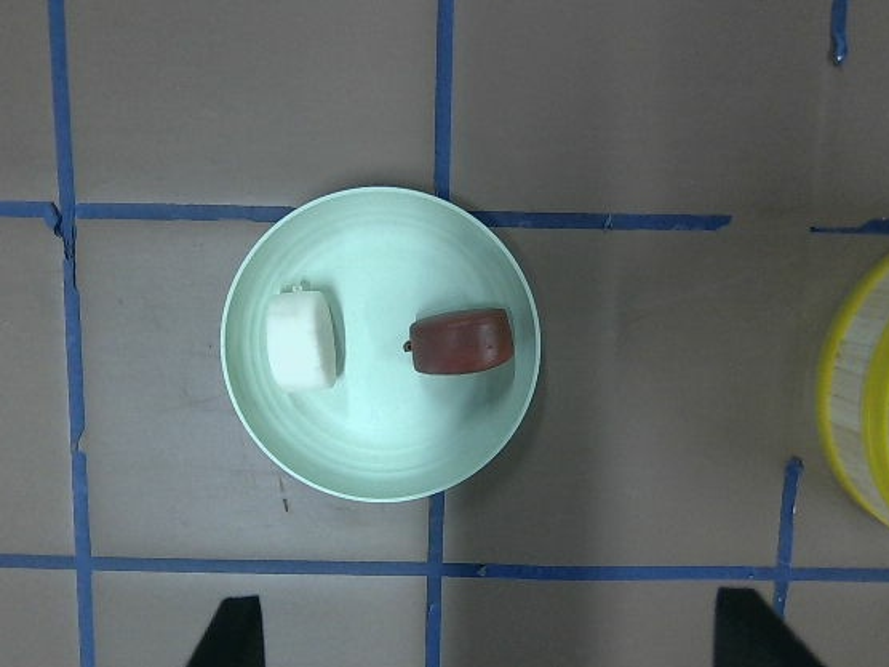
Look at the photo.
From the fingertips, how would one move along the gripper's axes to arrive at the pale green plate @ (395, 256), in meters? Return JSON. Use signs: + is right and up and forward. -> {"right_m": -0.035, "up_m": 0.080, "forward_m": 0.324}
